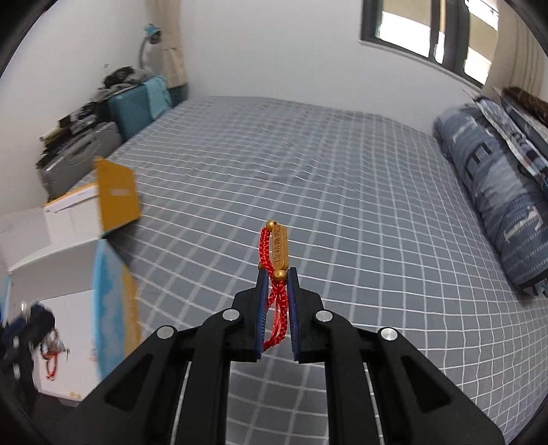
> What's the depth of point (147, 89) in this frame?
77.4 centimetres
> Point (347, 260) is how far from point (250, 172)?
36.4 centimetres
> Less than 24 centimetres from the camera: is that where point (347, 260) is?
No
